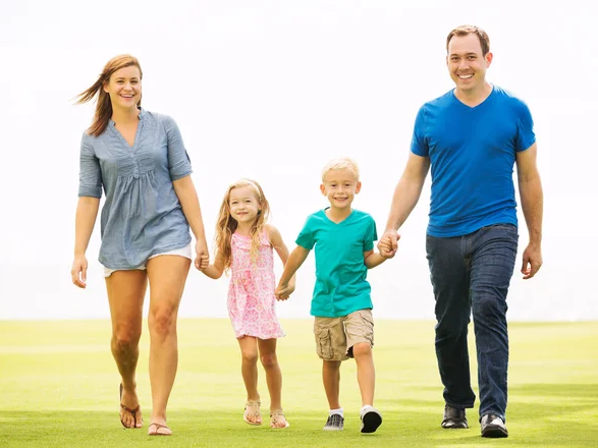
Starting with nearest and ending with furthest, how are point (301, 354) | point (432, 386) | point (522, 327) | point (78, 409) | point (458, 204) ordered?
point (458, 204)
point (78, 409)
point (432, 386)
point (301, 354)
point (522, 327)

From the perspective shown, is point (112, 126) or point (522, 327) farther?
point (522, 327)

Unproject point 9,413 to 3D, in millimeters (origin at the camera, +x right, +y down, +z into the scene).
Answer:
(-2194, 1441, 16064)

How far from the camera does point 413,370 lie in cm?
2498

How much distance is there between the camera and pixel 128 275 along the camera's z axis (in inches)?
514

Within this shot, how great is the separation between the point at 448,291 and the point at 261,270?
8.01 ft

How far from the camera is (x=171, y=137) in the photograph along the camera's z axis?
13.1 meters

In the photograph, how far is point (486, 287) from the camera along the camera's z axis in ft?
38.3

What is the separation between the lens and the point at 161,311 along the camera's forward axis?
12305 millimetres

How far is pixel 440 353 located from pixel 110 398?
6.61 m

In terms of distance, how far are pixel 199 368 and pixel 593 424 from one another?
42.2 feet

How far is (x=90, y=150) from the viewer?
13118 millimetres

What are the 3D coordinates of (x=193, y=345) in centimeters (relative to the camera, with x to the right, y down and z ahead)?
(-168, 193, 3353)

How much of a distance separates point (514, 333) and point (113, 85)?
25699 millimetres

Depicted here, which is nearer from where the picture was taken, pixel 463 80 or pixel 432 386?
pixel 463 80

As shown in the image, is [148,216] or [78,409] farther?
[78,409]

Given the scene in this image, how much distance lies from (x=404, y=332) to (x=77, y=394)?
20.5 metres

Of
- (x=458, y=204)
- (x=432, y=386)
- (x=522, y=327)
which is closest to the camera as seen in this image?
(x=458, y=204)

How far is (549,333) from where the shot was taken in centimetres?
3768

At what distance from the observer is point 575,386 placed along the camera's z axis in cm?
2050

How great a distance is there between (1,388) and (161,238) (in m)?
8.27

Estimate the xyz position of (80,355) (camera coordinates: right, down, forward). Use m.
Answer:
(-3.04, 1.84, 29.56)

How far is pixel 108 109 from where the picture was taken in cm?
1340
